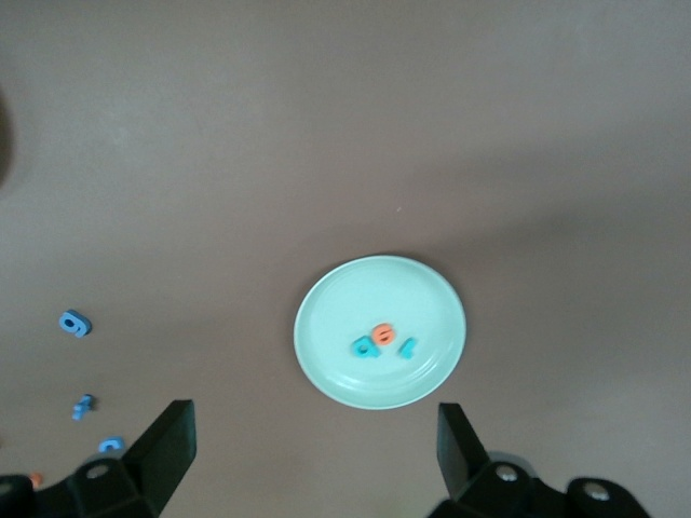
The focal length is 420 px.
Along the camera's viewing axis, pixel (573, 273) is 0.489 m out.
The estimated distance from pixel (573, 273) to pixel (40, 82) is 0.618 m.
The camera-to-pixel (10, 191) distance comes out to 0.458 m.
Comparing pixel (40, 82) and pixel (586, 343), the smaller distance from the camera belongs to pixel (40, 82).
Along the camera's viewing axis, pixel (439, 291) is 0.480 m out.
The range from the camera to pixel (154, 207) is 0.465 m.
